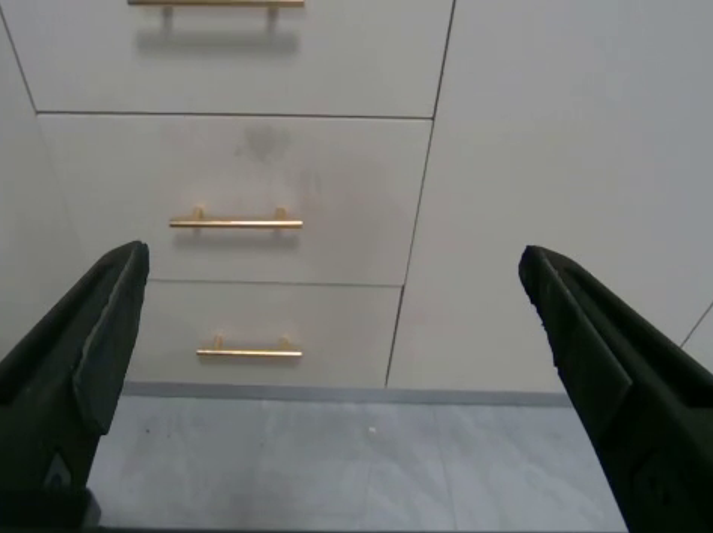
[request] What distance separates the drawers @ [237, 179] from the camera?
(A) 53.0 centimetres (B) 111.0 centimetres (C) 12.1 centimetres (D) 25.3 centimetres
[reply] A
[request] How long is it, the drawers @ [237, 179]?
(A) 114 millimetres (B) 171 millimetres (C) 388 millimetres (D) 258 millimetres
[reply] C
